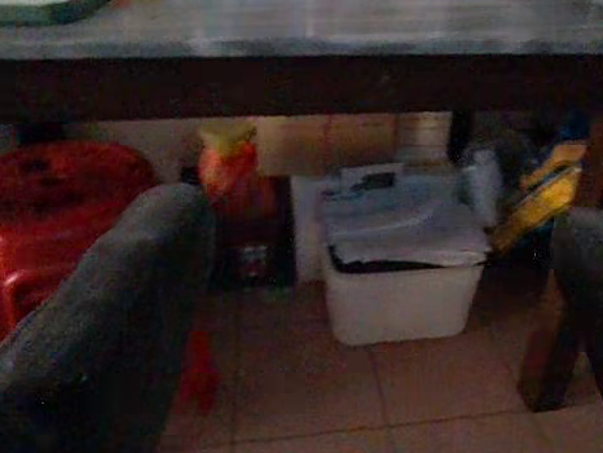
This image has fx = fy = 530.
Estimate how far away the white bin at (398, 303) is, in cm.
112.2
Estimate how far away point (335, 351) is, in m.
1.119
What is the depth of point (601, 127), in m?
0.710
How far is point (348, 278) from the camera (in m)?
1.014
